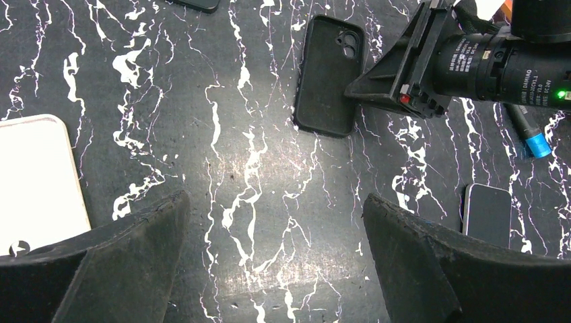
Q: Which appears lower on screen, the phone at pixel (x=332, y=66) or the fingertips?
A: The fingertips.
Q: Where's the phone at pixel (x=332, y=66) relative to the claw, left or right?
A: Right.
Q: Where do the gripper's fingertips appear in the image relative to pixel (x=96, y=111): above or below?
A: Below.
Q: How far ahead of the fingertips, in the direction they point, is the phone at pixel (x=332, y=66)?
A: 0.247 m.
